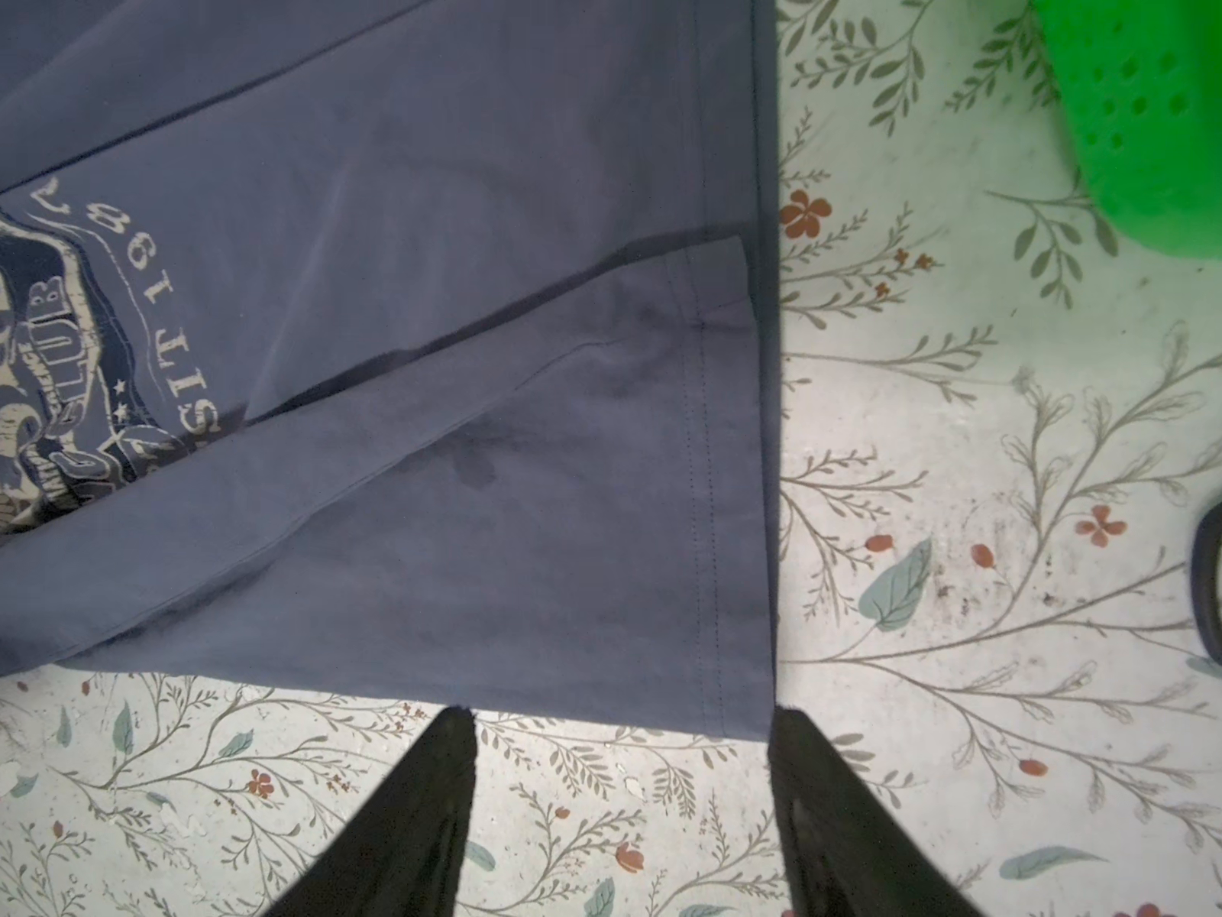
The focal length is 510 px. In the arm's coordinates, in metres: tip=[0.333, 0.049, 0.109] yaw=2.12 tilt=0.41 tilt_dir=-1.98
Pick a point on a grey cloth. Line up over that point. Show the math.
Grey cloth: at (319, 291)
Going straight down, the gripper lands at: (681, 556)
Error right in the image ≈ -0.143 m
Error up in the image ≈ 0.092 m
Image right, in the arm's axes = (cos(yaw), sin(yaw)) = (cos(2.12), sin(2.12)) = (-0.522, 0.853)
Image up, in the arm's axes = (-sin(yaw), cos(yaw)) = (-0.853, -0.522)
Move = error right · image right + error up · image up = -0.143 · (-0.522, 0.853) + 0.092 · (-0.853, -0.522) = (-0.004, -0.170) m
Target = tip + move = (0.333, 0.049) + (-0.004, -0.170) = (0.329, -0.121) m
Distance to move = √((-0.004)² + (-0.170)²) = 0.170 m
Lined up to begin with (within 0.02 m)? 0.170 ≥ 0.02, so no
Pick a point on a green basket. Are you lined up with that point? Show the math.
Green basket: at (1210, 93)
Going straight down, the gripper lands at: (681, 556)
Error right in the image ≈ 0.101 m
Error up in the image ≈ 0.108 m
Image right, in the arm's axes = (cos(yaw), sin(yaw)) = (cos(2.12), sin(2.12)) = (-0.522, 0.853)
Image up, in the arm's axes = (-sin(yaw), cos(yaw)) = (-0.853, -0.522)
Move = error right · image right + error up · image up = 0.101 · (-0.522, 0.853) + 0.108 · (-0.853, -0.522) = (-0.145, 0.030) m
Target = tip + move = (0.333, 0.049) + (-0.145, 0.030) = (0.188, 0.079) m
Distance to move = √((-0.145)² + 0.030²) = 0.148 m
Lined up (within 0.02 m)? 0.148 ≥ 0.02, so no
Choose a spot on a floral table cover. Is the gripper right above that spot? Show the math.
Floral table cover: at (1032, 377)
Going straight down, the gripper lands at: (681, 556)
Error right in the image ≈ 0.106 m
Error up in the image ≈ 0.060 m
Image right, in the arm's axes = (cos(yaw), sin(yaw)) = (cos(2.12), sin(2.12)) = (-0.522, 0.853)
Image up, in the arm's axes = (-sin(yaw), cos(yaw)) = (-0.853, -0.522)
Move = error right · image right + error up · image up = 0.106 · (-0.522, 0.853) + 0.060 · (-0.853, -0.522) = (-0.107, 0.059) m
Target = tip + move = (0.333, 0.049) + (-0.107, 0.059) = (0.226, 0.108) m
Distance to move = √((-0.107)² + 0.059²) = 0.122 m
Lined up (within 0.02 m)? 0.122 ≥ 0.02, so no
